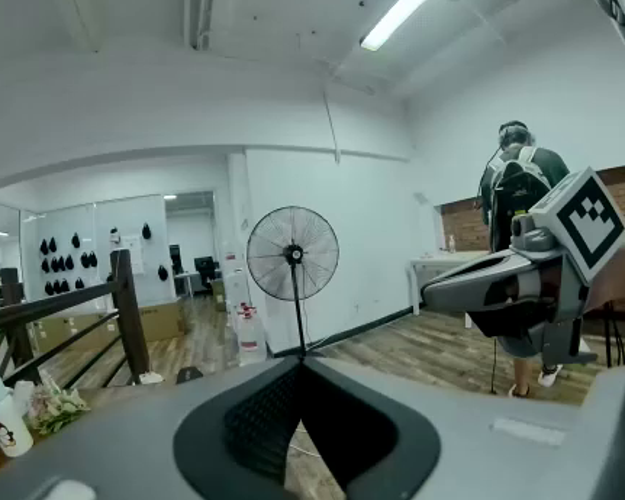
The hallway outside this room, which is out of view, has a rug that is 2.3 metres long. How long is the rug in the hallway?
The rug in the hallway is 2.3 metres long.
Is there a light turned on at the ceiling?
Yes, it's on
Depth check: is pixel 218,180 in front of the standing fan at 295,257 from the camera's point of view?
No.
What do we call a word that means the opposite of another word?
A word that means the opposite of another is called an antonym.
What's the spatial distance between the standing fan at 295,257 and pixel 456,334, in feet?
6.1
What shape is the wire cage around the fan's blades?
Round, like a circle
What's the length of the vector from pixel 338,332 to pixel 218,180, in feet?
10.6
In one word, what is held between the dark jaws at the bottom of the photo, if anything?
Nothing
is the camera less than 8 feet away from pixel 148,284
No.
